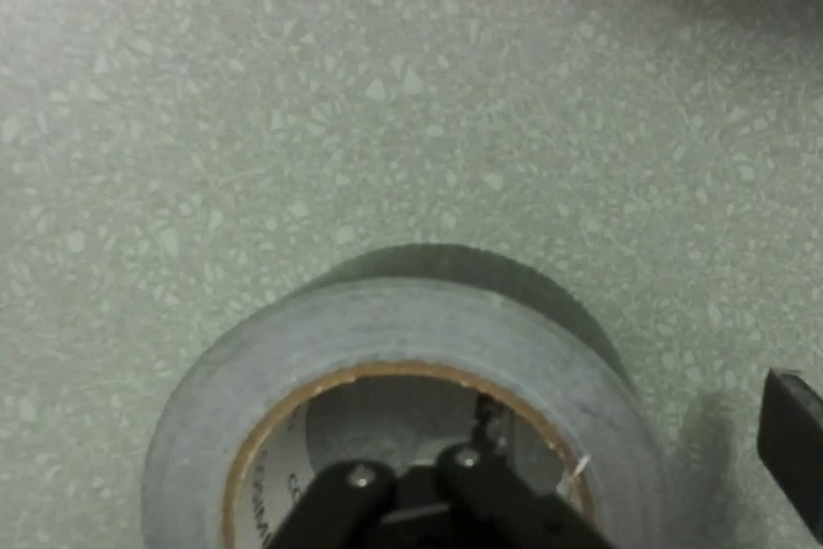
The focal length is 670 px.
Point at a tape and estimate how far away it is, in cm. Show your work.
Location: (347, 377)
Edge pixels: (144, 470), (628, 382)
Apparent size = sqrt((628 - 144)^2 + (470 - 382)^2) = 492 px
Physical size: about 10.6 cm
Depth = focal length * physical size / apparent size = 670 * 10.6 / 492 = 14.4 cm
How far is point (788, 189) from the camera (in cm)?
17.7
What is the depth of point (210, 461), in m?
0.144
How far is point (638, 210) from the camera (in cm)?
17.9
